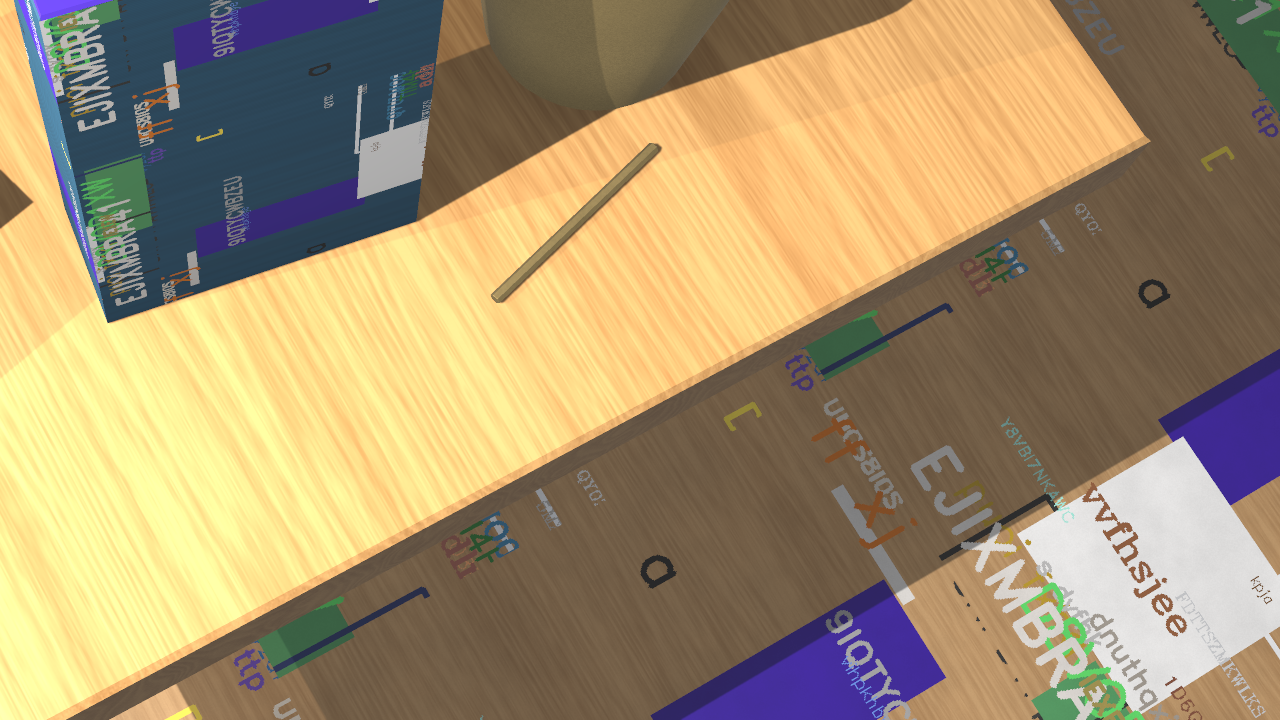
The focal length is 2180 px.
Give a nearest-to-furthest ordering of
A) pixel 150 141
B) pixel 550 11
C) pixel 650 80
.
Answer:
pixel 150 141
pixel 550 11
pixel 650 80

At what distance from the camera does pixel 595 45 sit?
0.591m

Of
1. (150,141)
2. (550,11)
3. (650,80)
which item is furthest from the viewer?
(650,80)

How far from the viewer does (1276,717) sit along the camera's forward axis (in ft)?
4.145

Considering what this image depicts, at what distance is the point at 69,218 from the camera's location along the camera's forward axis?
0.603 meters

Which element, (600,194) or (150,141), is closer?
(150,141)

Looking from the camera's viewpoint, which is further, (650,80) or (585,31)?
(650,80)

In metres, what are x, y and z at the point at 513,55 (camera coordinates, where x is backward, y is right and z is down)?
(-0.627, -0.036, -0.088)

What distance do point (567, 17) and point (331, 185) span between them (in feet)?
0.252

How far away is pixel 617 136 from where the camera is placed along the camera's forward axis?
0.643 meters

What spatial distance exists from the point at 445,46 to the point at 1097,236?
2.587ft

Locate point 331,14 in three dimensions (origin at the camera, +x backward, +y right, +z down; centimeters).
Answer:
(-48.9, -6.9, -7.8)

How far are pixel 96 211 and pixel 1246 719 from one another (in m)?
0.908

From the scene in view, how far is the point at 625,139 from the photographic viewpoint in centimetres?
64.3

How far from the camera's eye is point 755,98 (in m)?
0.654

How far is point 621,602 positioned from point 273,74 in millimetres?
757

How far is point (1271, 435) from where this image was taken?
1325 millimetres

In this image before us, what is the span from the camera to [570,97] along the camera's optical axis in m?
0.636

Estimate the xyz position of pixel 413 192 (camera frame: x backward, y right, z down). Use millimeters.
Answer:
(-603, -63, -46)

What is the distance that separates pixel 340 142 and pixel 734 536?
72.9cm

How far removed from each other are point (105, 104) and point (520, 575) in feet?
2.510

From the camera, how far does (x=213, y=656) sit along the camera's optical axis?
0.593 meters
